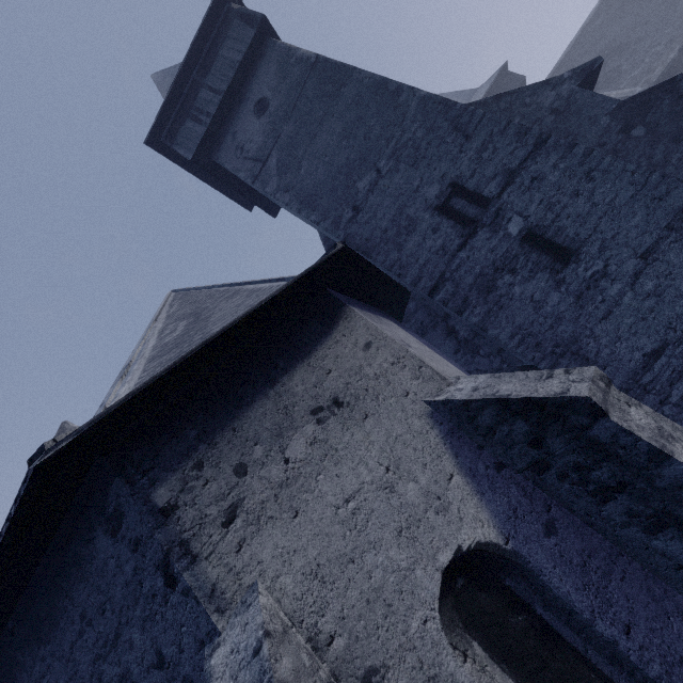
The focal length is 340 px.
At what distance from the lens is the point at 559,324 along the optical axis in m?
5.64

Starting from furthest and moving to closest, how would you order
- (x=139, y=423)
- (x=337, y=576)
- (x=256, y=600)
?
1. (x=139, y=423)
2. (x=337, y=576)
3. (x=256, y=600)

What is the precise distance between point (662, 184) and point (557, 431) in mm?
4712

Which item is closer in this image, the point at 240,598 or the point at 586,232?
the point at 240,598

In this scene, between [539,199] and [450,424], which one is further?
[539,199]

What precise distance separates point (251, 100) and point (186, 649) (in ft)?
34.7

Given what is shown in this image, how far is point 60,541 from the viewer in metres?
3.87

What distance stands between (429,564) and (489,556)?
652 mm

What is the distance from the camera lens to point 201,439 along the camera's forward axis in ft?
12.3

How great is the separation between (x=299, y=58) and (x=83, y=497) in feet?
31.9

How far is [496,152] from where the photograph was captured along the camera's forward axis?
619 cm

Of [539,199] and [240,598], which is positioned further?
[539,199]

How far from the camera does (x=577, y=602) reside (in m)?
3.01

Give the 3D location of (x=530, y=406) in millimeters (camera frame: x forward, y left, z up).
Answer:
(3311, -1836, -626)

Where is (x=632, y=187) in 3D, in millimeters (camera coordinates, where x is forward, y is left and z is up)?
(5328, -4537, 2406)

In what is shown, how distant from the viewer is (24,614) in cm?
411

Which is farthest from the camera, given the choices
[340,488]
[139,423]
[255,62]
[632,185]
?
[255,62]

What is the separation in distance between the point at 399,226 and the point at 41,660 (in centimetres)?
811

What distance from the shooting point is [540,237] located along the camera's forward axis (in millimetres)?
5824

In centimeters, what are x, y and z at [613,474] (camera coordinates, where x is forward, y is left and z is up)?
(307, -244, -119)

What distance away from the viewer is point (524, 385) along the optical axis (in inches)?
140

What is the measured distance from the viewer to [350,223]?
735 cm

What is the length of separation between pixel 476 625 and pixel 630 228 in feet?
19.2
